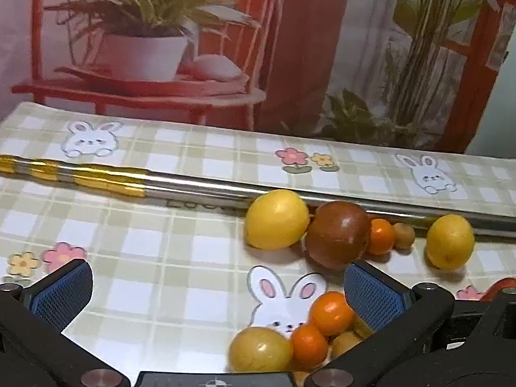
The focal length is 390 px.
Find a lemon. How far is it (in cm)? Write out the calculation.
Pixel: (278, 216)
Endpoints: (245, 219), (309, 219)
Apparent span = 309 - 245 = 64 px
Physical span: about 5.8 cm
Depth = focal length * physical span / apparent span = 390 * 5.8 / 64 = 35.3 cm
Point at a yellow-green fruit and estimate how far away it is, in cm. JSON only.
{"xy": [257, 349], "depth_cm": 24.5}
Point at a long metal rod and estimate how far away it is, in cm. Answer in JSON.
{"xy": [141, 183], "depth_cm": 39.3}
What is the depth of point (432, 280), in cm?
34.5
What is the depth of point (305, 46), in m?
0.636
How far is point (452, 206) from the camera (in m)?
0.435
